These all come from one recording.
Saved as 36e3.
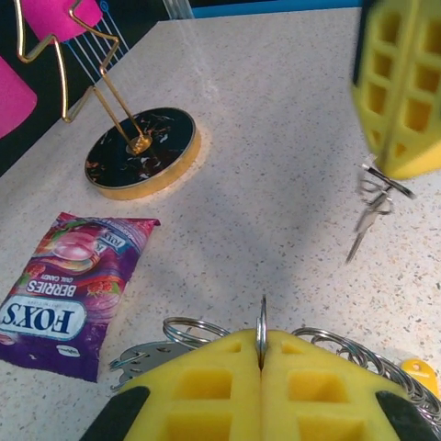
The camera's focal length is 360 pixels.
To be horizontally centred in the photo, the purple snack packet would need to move right.
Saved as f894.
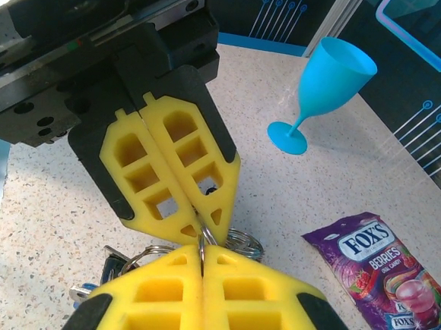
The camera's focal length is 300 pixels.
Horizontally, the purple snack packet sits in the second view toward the right.
